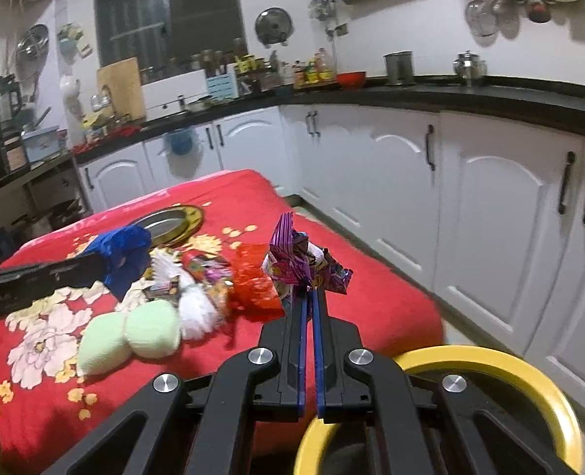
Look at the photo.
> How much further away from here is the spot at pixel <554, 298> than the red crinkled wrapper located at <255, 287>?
I'd say 0.173m.
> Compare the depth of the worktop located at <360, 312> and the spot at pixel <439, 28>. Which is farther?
That would be the spot at pixel <439, 28>.
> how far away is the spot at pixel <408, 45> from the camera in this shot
Its depth is about 1.220m.
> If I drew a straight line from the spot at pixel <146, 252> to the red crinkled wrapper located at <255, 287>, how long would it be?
I get 0.115m.
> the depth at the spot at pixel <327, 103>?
1.160m.
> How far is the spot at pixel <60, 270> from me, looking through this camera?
I'd estimate 0.153m.
